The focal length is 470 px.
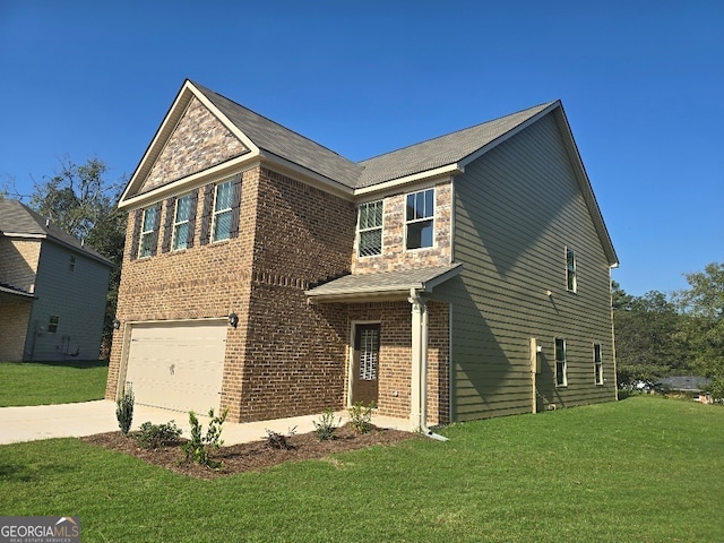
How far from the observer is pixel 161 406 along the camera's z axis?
38.9 feet

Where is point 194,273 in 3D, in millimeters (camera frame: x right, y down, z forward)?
(-4197, 42, 11648)

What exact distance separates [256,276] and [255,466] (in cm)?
471

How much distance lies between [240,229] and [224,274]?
110 centimetres

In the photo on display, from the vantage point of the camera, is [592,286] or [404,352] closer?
[404,352]

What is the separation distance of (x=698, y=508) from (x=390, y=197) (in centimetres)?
854

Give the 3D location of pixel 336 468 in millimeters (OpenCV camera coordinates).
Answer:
(-332, 2575, 6082)

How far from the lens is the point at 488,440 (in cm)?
821

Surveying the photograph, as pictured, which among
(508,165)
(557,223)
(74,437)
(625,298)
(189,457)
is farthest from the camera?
(625,298)

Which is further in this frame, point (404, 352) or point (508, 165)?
point (508, 165)

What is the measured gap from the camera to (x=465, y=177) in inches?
436

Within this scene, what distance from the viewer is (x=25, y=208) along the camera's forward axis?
24.8 m

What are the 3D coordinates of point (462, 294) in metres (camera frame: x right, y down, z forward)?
(2.24, 0.52, 10.45)

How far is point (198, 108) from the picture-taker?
13.3 metres

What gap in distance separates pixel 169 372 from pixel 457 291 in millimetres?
7521

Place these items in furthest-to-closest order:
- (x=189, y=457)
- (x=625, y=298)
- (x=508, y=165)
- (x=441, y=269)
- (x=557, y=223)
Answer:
(x=625, y=298), (x=557, y=223), (x=508, y=165), (x=441, y=269), (x=189, y=457)

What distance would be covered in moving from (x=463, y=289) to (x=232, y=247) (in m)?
5.32

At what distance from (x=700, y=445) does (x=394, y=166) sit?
9473 millimetres

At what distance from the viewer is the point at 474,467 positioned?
6.38m

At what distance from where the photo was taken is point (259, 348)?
32.4ft

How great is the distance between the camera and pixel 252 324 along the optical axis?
9852 mm

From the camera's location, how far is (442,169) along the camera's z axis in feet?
34.6
